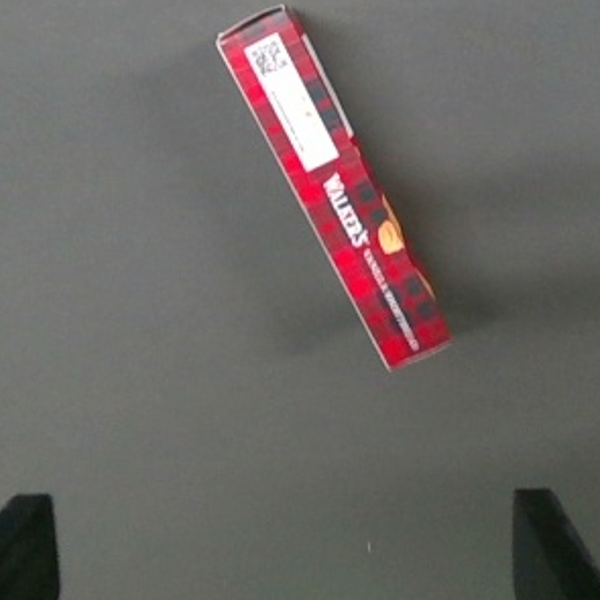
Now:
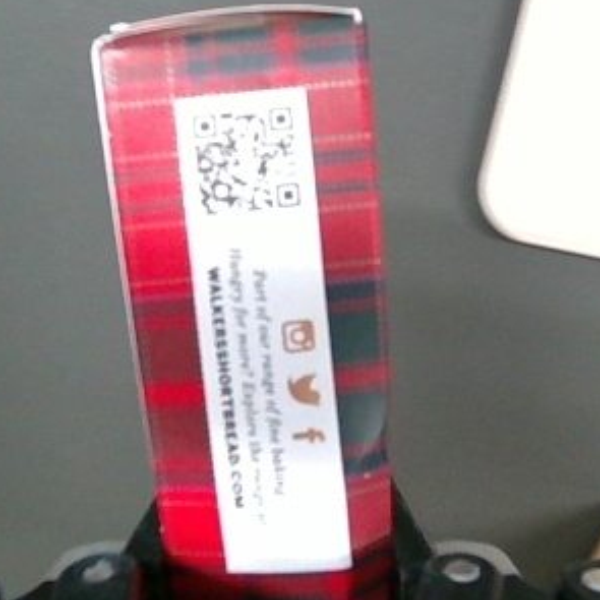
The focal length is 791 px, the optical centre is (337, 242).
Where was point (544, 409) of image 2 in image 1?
out of view
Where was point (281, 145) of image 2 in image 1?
moved
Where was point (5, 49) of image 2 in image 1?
[370, 15]
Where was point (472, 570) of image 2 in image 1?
on the gripper
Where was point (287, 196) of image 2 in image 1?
moved
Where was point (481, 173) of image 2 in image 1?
out of view
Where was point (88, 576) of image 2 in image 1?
on the gripper
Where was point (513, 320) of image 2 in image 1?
out of view
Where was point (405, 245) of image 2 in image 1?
out of view
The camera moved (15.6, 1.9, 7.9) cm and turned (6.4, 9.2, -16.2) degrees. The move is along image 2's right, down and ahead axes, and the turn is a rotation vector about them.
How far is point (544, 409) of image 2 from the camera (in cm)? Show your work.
Match in image 1: out of view, so can't triangulate
Depth by eye ≈ 50.0 cm
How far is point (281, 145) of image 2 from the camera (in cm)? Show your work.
Match in image 1: it moved, so can't triangulate
Depth by eye ≈ 10.4 cm
